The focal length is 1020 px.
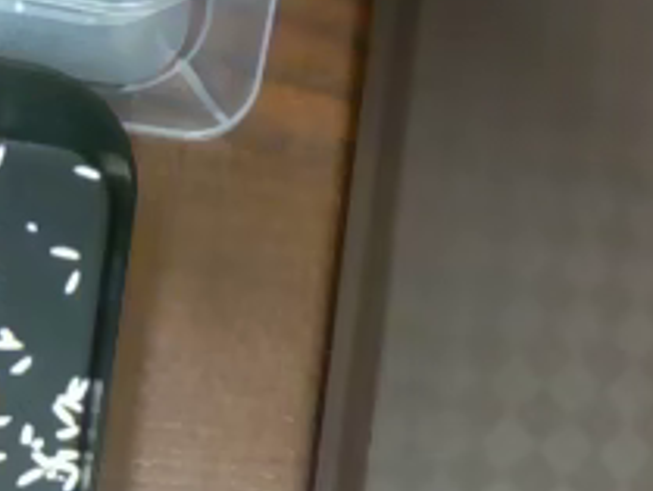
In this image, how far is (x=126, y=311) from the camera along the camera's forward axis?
10.79 inches

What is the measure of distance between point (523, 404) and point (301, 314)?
6.7 centimetres

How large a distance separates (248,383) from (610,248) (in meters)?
0.109

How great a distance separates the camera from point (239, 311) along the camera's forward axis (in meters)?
0.276

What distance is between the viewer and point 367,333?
0.909ft

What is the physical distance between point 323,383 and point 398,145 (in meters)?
0.069

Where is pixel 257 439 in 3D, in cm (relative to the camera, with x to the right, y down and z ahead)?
(-1.7, 5.2, 27.3)

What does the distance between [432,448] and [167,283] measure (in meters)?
0.083

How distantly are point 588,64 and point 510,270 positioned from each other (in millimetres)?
66

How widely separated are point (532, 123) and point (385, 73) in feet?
0.144

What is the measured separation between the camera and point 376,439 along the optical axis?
27.4 centimetres

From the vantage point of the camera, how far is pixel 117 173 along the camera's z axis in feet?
0.904

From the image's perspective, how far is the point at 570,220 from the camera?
0.941 ft

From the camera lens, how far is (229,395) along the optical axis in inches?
10.76

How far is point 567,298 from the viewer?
0.284 metres

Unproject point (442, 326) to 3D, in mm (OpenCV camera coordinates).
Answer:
(33, 23, 279)

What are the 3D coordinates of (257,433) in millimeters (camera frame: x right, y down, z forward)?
(-17, 50, 273)

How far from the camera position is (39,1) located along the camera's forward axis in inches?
7.52
